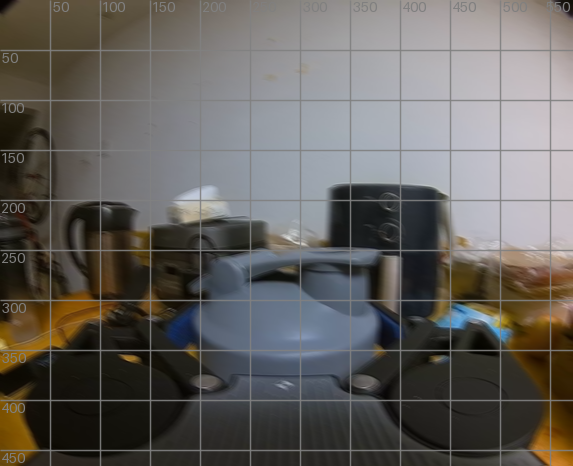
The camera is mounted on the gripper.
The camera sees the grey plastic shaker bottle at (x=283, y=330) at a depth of 9 centimetres.
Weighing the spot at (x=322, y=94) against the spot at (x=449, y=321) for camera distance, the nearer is the spot at (x=449, y=321).
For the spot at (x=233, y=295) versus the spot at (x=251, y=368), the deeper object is the spot at (x=233, y=295).
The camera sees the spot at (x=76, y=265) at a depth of 58 centimetres.
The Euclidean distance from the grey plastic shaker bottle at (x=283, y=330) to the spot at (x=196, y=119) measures 119 centimetres.
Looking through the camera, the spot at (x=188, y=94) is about 106 centimetres away.
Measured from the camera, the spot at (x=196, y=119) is 106 centimetres away.
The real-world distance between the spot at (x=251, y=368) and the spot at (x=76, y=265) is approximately 76 centimetres.
